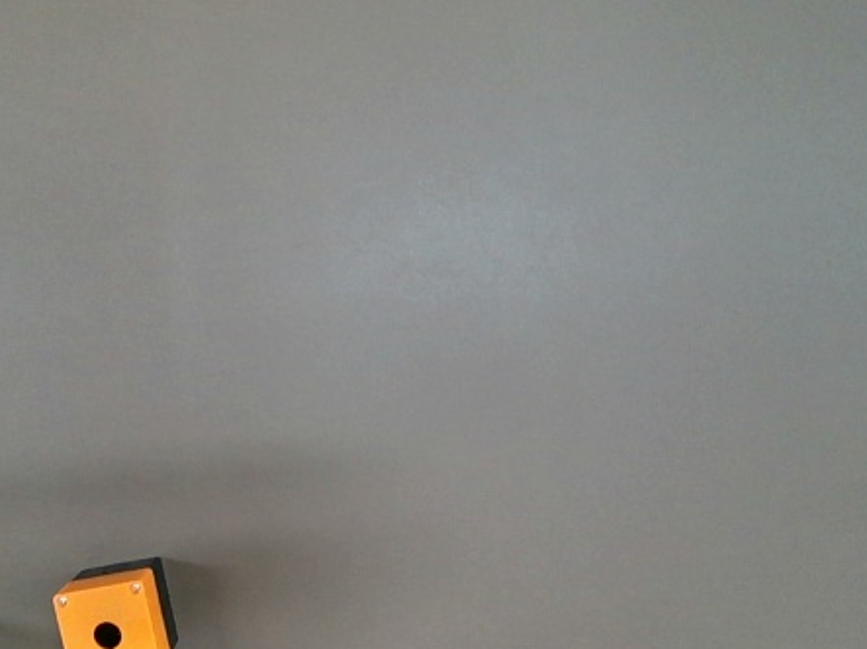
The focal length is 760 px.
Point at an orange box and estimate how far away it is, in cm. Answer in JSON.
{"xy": [116, 620], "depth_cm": 58.2}
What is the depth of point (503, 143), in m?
0.60
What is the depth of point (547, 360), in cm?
62.0
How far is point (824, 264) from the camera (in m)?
0.61
